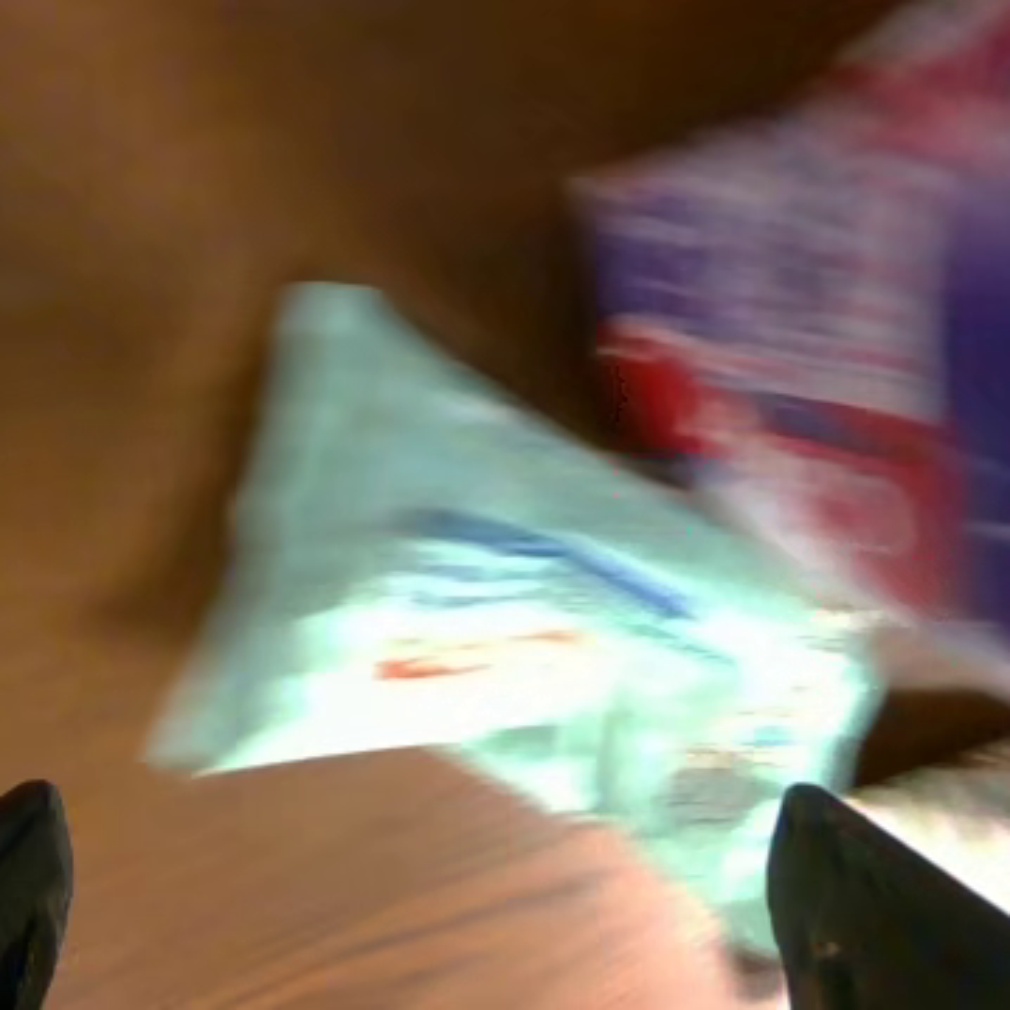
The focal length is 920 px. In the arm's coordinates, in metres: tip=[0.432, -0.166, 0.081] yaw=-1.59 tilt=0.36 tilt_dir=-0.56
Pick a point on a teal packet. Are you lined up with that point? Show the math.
Teal packet: at (488, 606)
Spot straight below the gripper: (343, 668)
Error right in the image ≈ 0.024 m
Error up in the image ≈ 0.010 m
Image right, in the arm's axes = (cos(yaw), sin(yaw)) = (cos(-1.59), sin(-1.59)) = (-0.019, -1.000)
Image up, in the arm's axes = (-sin(yaw), cos(yaw)) = (1.000, -0.019)
Move = error right × image right + error up × image up = 0.024 × (-0.019, -1.000) + 0.010 × (1.000, -0.019) = (0.010, -0.024) m
Target = tip + move = (0.432, -0.166) + (0.010, -0.024) = (0.442, -0.190) m
Distance to move = √(0.010² + (-0.024)²) = 0.026 m
Lined up (within 0.02 m)? 0.026 ≥ 0.02, so no
